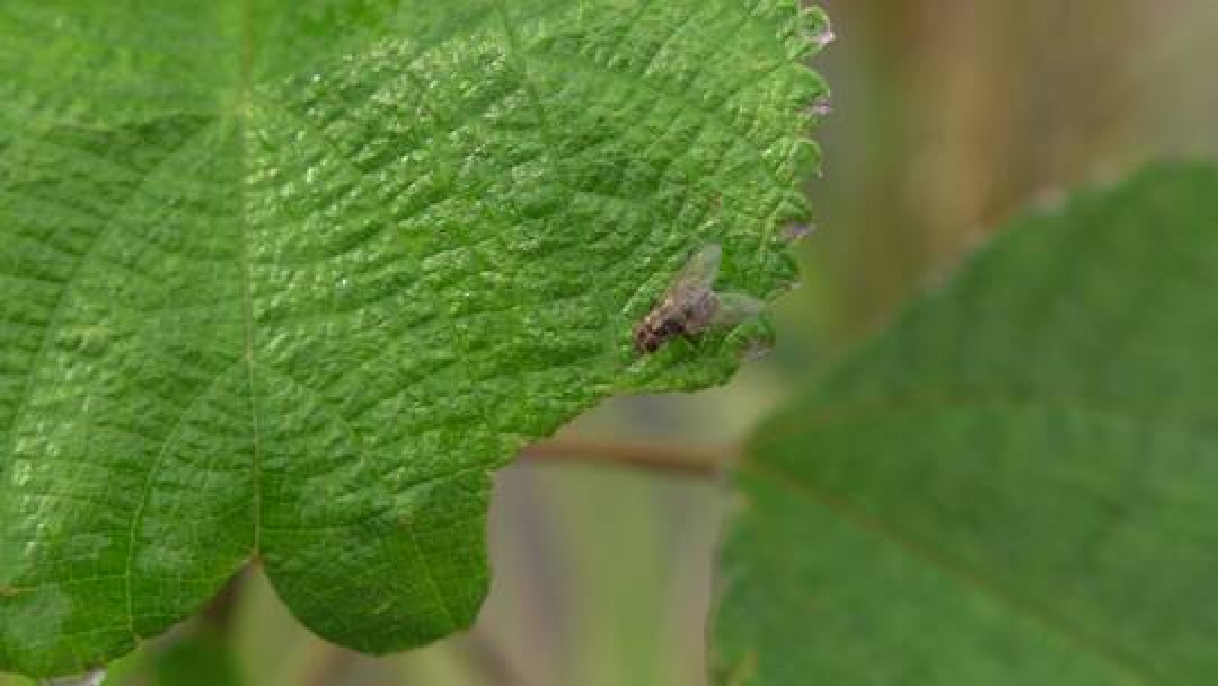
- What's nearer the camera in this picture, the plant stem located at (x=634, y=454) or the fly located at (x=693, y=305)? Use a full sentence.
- Of the plant stem located at (x=634, y=454) and the fly located at (x=693, y=305), nearest the camera position is the fly.
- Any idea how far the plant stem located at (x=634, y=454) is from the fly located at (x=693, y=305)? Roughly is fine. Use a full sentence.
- Measured point to point, the plant stem located at (x=634, y=454) and the fly located at (x=693, y=305) are 6 cm apart.
